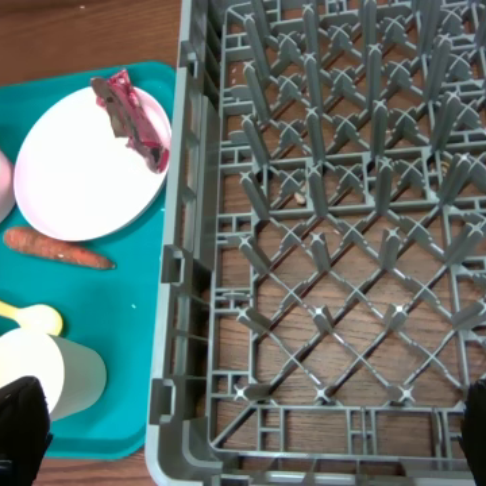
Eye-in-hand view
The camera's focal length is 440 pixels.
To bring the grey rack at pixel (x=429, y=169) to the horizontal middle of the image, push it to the left.
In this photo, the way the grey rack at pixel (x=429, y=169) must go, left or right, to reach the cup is left.
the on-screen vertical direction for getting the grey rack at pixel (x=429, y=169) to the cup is down
